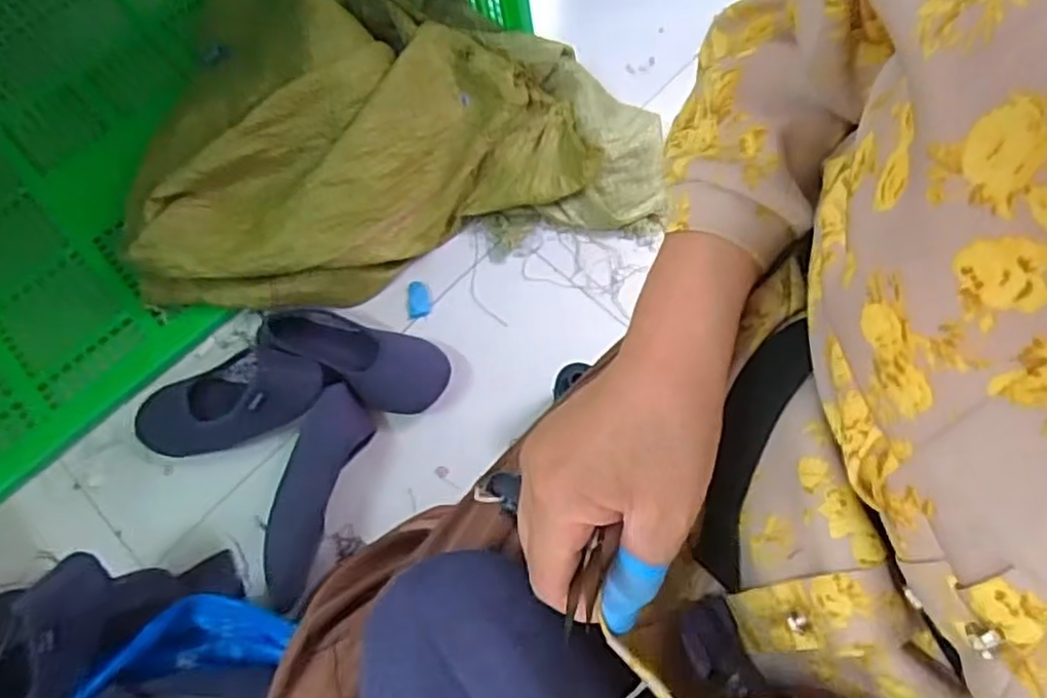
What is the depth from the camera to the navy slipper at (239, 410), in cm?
84.4
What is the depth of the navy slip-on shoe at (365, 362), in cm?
86.5
